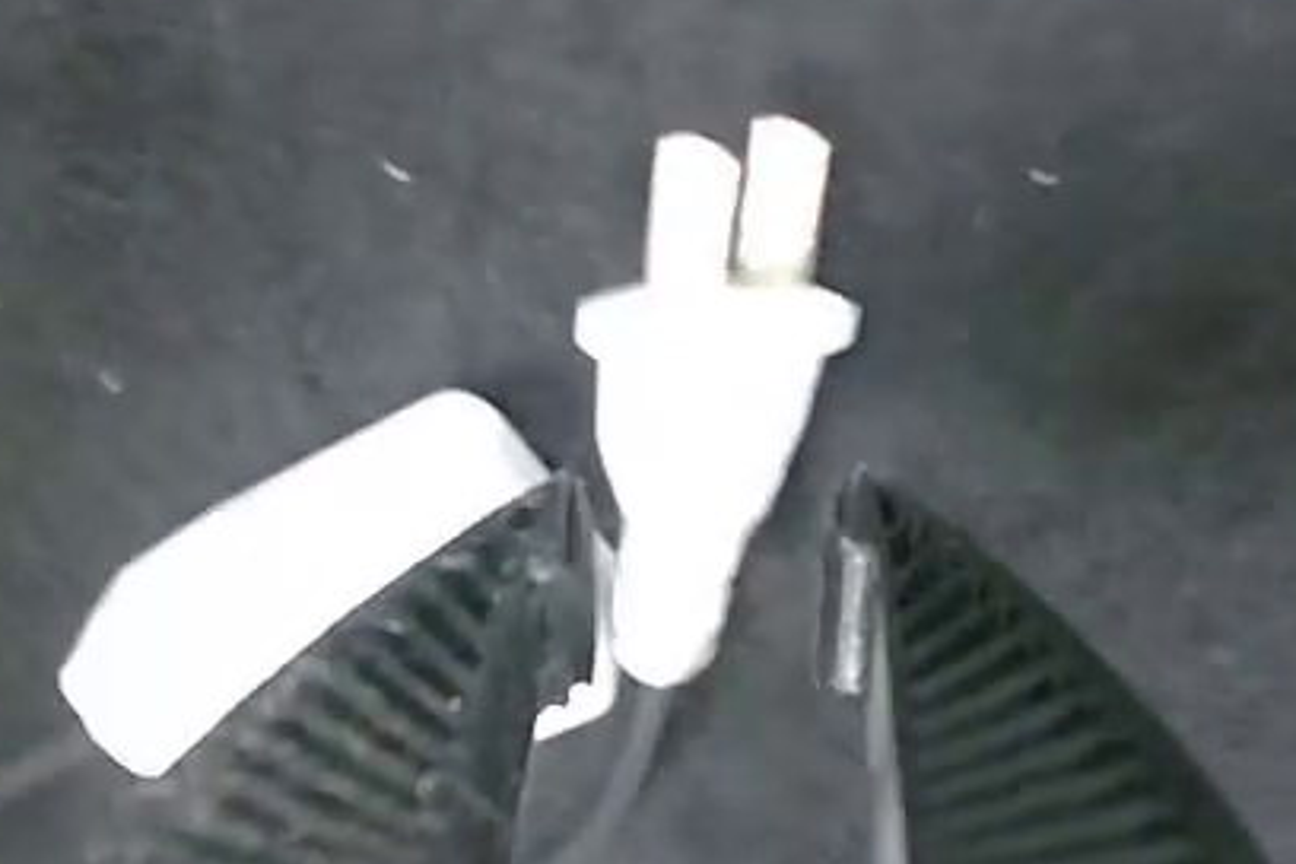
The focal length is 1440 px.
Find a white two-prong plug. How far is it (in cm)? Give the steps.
Position in the image: (709, 360)
Edge pixels: (577, 338), (797, 437)
Apparent size = sqrt((797 - 577)^2 + (437 - 338)^2) = 241 px
True size: about 2.3 cm
Depth = focal length * true size / apparent size = 1440 * 2.3 / 241 = 13.7 cm
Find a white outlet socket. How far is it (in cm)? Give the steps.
Position in the image: (287, 567)
Edge pixels: (81, 718), (488, 404)
Apparent size = sqrt((488 - 81)^2 + (718 - 404)^2) = 514 px
True size: about 5.3 cm
Depth = focal length * true size / apparent size = 1440 * 5.3 / 514 = 14.8 cm
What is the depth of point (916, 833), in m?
0.090
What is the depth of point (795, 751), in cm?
16.2
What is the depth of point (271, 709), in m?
0.100
